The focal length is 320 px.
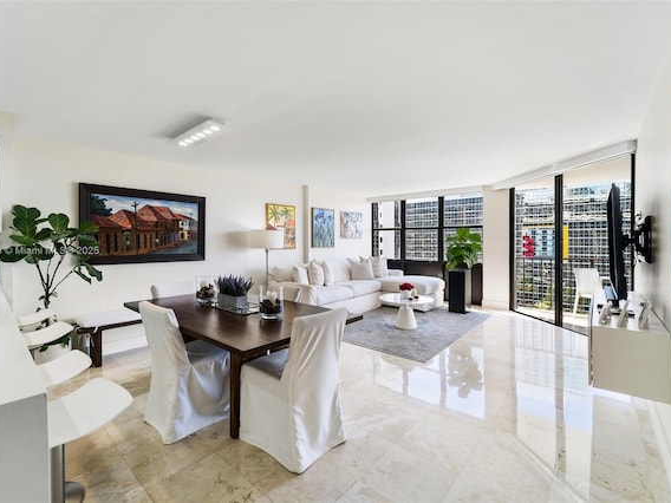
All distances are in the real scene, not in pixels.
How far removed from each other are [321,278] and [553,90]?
407 centimetres

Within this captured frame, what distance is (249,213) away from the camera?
5.21m

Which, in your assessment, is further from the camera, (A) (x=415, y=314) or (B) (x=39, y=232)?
(A) (x=415, y=314)

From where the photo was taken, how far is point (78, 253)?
3.39m

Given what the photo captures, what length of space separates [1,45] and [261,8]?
1469mm

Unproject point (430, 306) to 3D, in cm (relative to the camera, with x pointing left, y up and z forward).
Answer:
(-174, -101, 598)

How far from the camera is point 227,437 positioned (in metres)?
2.16

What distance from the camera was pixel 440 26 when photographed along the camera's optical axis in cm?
160

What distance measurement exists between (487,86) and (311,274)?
3.90 meters

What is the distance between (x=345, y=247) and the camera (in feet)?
23.6

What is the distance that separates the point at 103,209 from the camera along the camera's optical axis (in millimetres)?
3634

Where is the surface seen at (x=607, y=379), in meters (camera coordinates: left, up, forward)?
(-1.69, -0.80, 2.06)

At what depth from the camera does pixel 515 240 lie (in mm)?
5756

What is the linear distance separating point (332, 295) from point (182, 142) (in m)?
3.11

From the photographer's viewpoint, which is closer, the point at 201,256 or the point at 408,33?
the point at 408,33

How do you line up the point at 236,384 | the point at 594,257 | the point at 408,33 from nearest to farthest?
1. the point at 408,33
2. the point at 236,384
3. the point at 594,257

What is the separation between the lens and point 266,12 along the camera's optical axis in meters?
1.47

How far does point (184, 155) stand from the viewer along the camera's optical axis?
3.84m

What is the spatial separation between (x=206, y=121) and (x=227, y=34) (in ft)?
3.95

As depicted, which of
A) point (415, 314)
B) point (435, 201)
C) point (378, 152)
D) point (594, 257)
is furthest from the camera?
point (435, 201)

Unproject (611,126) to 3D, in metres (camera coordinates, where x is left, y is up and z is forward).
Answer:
(-2.54, 1.15, 3.06)

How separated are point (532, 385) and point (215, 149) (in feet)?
13.1

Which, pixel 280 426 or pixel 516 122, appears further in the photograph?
pixel 516 122
